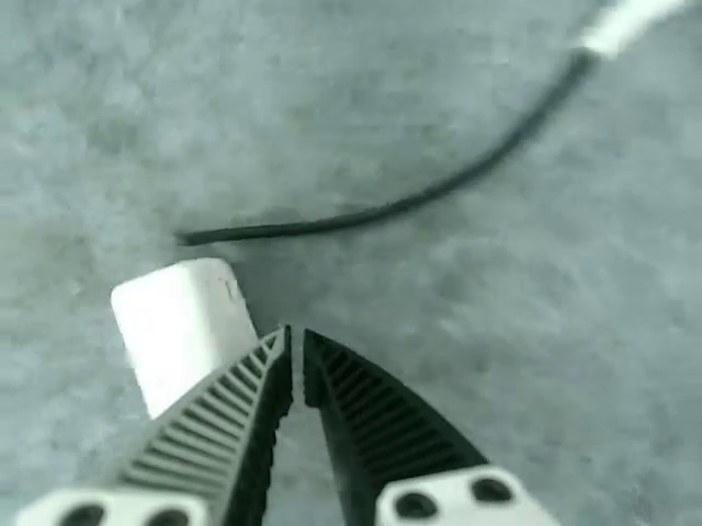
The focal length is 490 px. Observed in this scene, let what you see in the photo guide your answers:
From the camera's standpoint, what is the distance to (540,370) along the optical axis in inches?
5.70

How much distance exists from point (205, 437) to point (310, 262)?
0.215 ft

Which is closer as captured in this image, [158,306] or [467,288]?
[158,306]

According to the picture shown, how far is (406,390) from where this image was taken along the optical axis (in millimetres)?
102

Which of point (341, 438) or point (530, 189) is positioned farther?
point (530, 189)

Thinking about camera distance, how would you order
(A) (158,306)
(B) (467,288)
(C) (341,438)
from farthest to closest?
(B) (467,288) > (A) (158,306) > (C) (341,438)

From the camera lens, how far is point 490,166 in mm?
144

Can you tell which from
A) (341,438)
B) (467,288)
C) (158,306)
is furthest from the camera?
(467,288)

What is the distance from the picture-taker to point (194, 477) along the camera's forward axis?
7.8 centimetres

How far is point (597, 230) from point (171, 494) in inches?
5.09

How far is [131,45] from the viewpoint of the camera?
142mm

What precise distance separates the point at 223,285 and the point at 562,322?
97mm

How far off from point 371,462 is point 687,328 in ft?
0.375

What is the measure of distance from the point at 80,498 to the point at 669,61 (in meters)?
0.178

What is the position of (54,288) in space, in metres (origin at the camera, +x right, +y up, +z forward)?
(-0.083, -0.007, 0.141)

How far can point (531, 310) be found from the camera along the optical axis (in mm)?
145

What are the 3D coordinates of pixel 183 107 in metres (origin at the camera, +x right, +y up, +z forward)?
(-0.047, 0.044, 0.142)

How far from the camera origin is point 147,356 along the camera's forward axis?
0.124 meters

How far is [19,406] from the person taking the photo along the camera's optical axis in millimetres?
141

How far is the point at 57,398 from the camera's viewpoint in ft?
0.465

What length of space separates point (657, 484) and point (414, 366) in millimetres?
81

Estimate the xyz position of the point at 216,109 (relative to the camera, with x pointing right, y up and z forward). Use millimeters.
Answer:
(-38, 44, 142)

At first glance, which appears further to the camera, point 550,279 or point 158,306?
point 550,279
